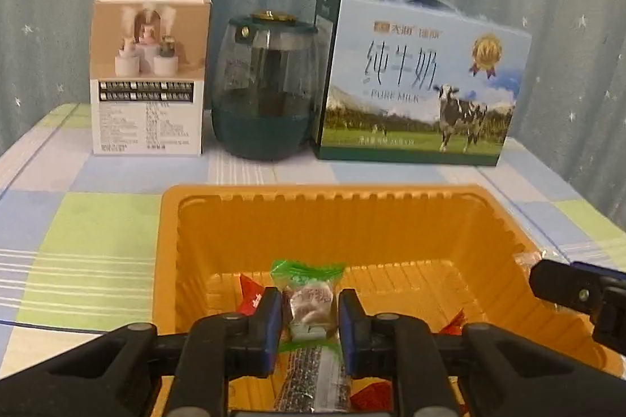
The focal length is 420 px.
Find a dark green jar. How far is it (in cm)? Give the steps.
Pixel: (264, 86)
Edge pixels: (253, 159), (277, 13)
Apparent size = √((277 - 253)² + (159 - 13)²) = 148 px
Real size ≈ 17.2 cm
Depth = focal length × real size / apparent size = 420 × 17.2 / 148 = 48.8 cm
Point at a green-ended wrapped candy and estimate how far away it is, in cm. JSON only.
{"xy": [308, 290], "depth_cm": 14.7}
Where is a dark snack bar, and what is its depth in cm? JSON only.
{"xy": [307, 380], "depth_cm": 22.9}
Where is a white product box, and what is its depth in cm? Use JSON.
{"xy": [149, 75], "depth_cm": 43.0}
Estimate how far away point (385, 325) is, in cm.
10.3
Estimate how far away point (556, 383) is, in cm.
6.2
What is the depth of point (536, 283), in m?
0.17
